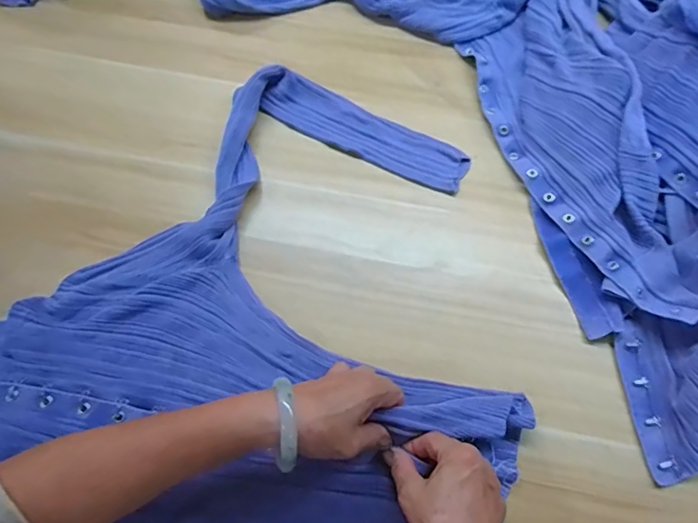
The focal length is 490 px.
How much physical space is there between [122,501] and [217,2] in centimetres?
61.8

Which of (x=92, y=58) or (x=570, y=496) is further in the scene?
(x=92, y=58)

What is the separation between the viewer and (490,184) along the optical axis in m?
0.56

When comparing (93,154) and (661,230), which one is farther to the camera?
(93,154)

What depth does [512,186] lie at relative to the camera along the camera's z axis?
557mm

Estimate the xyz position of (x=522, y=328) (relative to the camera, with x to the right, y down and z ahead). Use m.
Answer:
(0.179, 0.070, 0.492)

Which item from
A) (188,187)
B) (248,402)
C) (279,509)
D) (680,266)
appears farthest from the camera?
(188,187)

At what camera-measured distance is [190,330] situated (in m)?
0.50

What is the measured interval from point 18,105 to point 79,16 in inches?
6.19

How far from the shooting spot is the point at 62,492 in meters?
0.33

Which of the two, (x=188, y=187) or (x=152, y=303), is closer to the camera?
(x=152, y=303)

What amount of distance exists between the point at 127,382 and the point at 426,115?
446 mm

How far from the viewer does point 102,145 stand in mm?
626

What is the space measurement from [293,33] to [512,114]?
12.40 inches

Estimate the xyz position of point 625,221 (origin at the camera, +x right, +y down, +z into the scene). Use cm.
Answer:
(29.6, -4.3, 50.4)

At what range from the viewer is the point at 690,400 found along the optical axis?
42.2 centimetres

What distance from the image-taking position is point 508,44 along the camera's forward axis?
0.64 m

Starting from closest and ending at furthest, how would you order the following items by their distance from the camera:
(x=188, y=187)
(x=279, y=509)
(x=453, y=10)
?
(x=279, y=509), (x=188, y=187), (x=453, y=10)

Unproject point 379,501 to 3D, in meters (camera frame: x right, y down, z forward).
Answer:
(0.028, 0.209, 0.420)

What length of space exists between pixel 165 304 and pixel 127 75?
0.33m

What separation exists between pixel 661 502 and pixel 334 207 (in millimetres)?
433

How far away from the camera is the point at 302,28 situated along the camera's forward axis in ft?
2.23

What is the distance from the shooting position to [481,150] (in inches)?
22.88
